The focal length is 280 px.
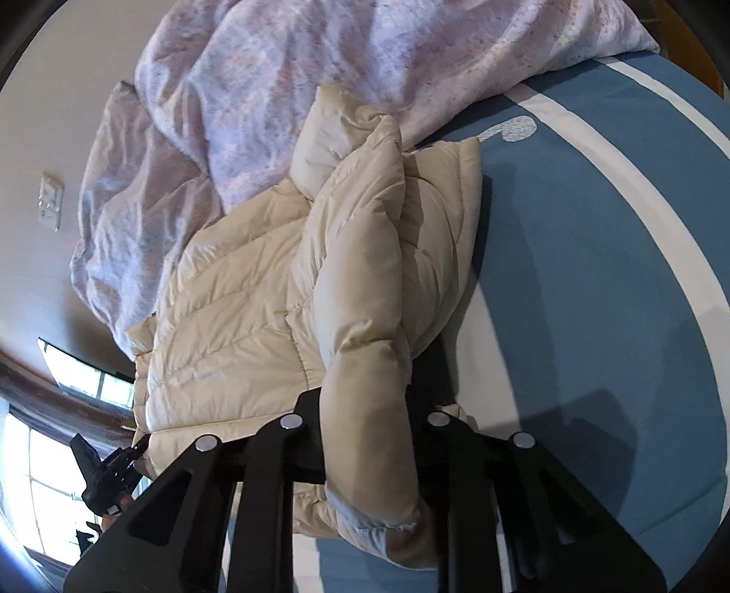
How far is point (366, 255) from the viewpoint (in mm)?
89

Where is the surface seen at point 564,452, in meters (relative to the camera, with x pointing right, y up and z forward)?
(0.065, -0.051, 0.064)

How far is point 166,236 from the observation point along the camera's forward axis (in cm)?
36.0

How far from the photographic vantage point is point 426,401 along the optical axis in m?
0.08

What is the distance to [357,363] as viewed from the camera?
0.244 feet

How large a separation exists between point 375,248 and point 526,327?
0.210ft

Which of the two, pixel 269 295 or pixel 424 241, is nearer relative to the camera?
pixel 424 241

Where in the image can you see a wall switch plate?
(50, 201)

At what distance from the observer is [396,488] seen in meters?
0.05

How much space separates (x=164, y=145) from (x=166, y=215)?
11.0 cm

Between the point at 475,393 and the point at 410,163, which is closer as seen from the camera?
the point at 475,393

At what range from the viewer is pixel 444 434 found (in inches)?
2.60

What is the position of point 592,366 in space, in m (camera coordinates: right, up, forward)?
(0.078, -0.024, 0.070)

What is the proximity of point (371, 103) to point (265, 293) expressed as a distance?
0.603 ft

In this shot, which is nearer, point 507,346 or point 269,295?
point 507,346

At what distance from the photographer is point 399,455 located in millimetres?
61

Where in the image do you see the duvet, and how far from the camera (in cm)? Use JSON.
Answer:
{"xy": [319, 68], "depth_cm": 18.0}

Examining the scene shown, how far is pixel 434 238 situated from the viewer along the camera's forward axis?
101mm

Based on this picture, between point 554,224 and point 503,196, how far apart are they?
0.03m
